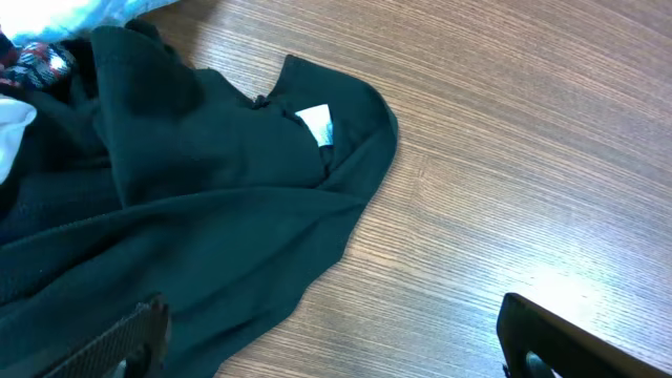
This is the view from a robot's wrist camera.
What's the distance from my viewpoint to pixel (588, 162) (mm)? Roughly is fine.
290 mm

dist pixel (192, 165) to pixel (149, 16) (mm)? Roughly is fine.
153 mm

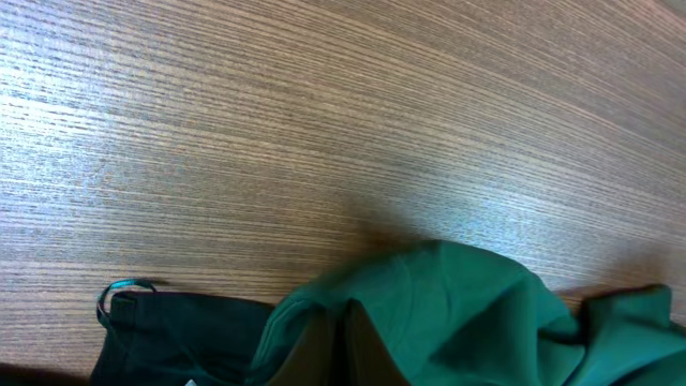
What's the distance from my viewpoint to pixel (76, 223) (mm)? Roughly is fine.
153 mm

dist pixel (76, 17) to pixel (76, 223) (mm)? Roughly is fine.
89 mm

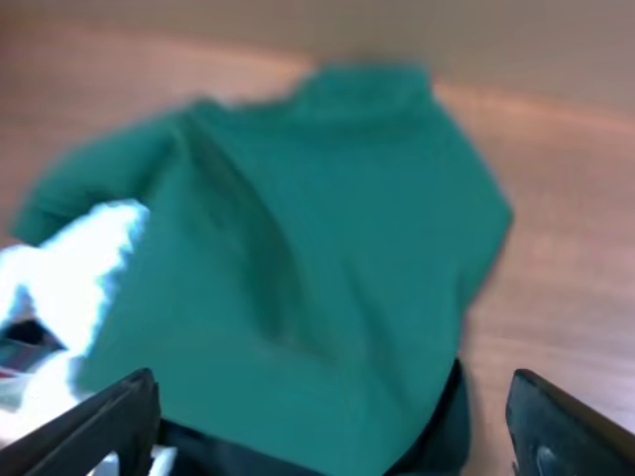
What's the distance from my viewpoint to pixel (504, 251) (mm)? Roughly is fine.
370 mm

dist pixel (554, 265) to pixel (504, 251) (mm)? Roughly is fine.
44 mm

